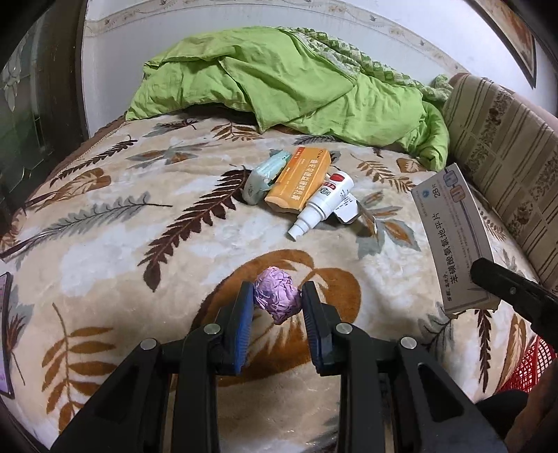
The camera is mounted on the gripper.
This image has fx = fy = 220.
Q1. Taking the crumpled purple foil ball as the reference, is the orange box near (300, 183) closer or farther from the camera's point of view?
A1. Farther.

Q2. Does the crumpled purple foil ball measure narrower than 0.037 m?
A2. Yes.

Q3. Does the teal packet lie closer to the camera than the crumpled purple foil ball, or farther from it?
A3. Farther.

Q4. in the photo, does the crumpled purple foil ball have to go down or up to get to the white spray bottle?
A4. Up.

